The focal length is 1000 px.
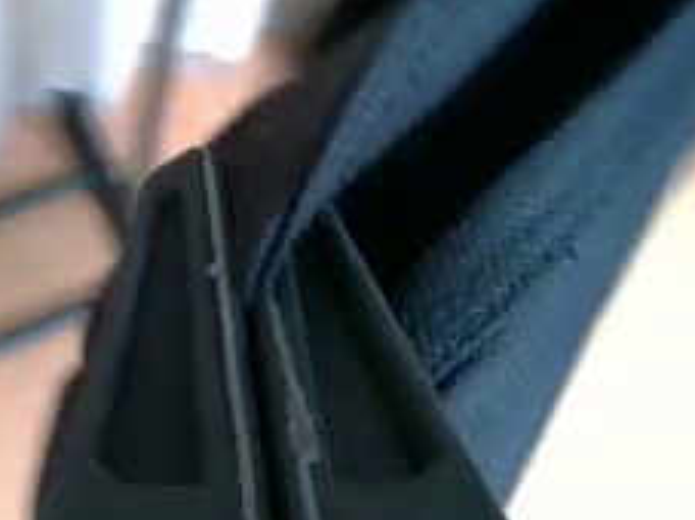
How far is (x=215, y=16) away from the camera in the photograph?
129.9 cm

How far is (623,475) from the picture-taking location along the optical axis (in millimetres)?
1332

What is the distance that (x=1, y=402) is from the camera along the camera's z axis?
115.1 centimetres

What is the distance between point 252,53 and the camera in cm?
143.6

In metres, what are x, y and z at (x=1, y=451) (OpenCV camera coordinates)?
(-0.403, 0.225, 1.125)

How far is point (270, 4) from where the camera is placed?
4.647 feet

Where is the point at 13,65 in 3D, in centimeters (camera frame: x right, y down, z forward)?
(-41.8, -24.5, 120.3)

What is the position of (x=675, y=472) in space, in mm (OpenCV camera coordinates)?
(396, 264, 1354)

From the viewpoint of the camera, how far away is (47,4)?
1.12 metres

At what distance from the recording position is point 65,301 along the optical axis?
47.88 inches

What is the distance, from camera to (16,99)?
128.4cm

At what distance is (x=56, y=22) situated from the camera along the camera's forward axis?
1151 mm
